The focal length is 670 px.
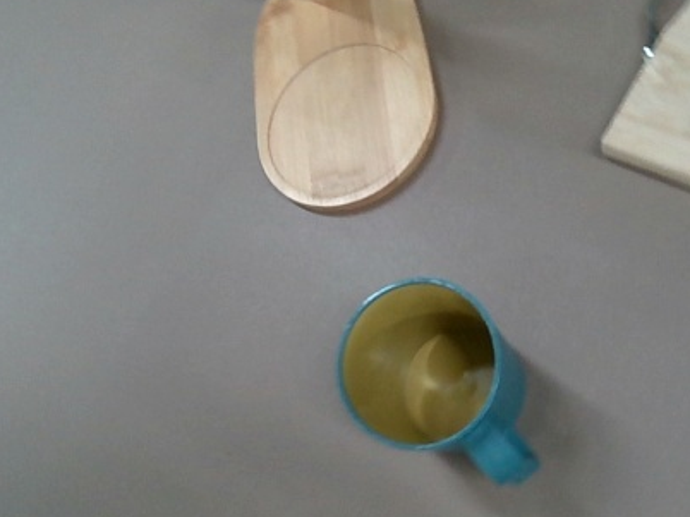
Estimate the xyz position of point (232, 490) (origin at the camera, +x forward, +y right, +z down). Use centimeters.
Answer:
(43.8, -7.5, 15.6)

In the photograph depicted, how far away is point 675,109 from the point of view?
0.381 metres

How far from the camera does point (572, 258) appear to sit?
0.395 m

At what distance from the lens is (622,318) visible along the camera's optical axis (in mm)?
372

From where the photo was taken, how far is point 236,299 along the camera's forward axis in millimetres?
486

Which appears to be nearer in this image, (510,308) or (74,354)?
(510,308)

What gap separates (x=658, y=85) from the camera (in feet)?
1.278

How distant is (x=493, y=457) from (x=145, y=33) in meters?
0.492

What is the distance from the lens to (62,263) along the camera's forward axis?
57.0cm

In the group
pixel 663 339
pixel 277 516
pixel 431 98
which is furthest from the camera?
pixel 431 98

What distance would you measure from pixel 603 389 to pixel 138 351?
1.098ft

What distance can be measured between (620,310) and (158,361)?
0.325 m

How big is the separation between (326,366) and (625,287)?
193 millimetres

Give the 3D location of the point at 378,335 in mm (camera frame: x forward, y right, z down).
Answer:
(355, 18, 42)

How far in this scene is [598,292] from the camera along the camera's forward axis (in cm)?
38.2

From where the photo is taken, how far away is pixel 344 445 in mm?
416

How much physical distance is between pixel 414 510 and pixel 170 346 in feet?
0.726

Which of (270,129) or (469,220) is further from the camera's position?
(270,129)

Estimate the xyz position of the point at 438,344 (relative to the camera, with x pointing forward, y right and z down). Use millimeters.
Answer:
(399, 57, 52)

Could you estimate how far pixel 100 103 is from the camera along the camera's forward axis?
24.14 inches

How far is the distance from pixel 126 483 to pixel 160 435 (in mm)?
44

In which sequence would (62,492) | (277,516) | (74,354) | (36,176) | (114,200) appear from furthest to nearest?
(36,176) > (114,200) > (74,354) > (62,492) > (277,516)
